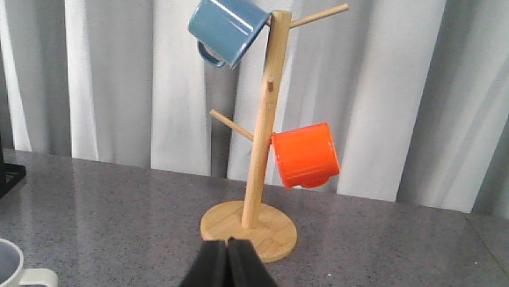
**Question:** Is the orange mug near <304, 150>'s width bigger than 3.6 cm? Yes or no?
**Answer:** Yes.

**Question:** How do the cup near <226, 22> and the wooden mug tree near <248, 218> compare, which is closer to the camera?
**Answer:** The cup.

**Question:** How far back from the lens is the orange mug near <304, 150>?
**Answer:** 50.1 cm.

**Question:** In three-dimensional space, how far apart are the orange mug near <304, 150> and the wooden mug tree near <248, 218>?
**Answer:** 12.9 cm.

